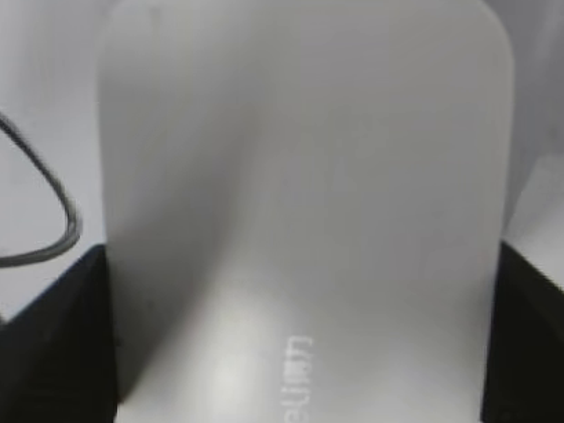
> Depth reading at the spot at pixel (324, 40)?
~3.7 inches
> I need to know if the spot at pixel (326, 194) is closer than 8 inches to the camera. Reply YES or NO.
YES
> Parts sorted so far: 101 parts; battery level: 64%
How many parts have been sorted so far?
So far, 101 parts have been sorted.
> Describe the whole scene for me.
A large, pale grey object with rounded corners fills most of the view, with some light lettering near the bottom. Dark shapes sit at the lower left and lower right, and a thin, dark, curved cord is at the left. The background is a pale grey surface.
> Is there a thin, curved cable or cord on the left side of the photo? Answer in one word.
Yes
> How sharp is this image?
The image is quite blurry, with soft edges and little fine detail.
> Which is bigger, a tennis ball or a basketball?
A basketball is bigger than a tennis ball.
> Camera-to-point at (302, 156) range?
~3.9 inches
